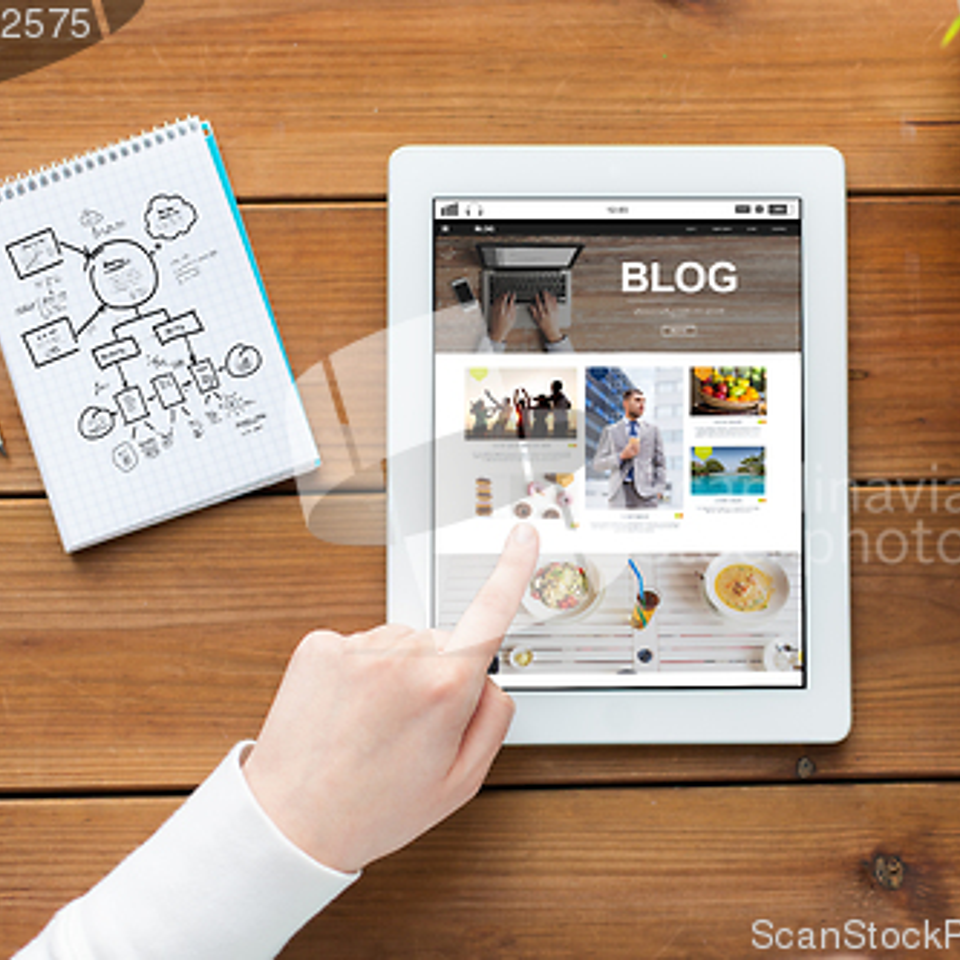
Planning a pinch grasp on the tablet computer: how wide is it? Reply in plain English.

Something like 7.3 inches.

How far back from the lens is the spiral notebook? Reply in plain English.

About 17.0 inches from the camera.

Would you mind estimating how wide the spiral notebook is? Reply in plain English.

It measures about 4.3 inches.

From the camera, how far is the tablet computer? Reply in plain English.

I'd estimate 16.5 inches.

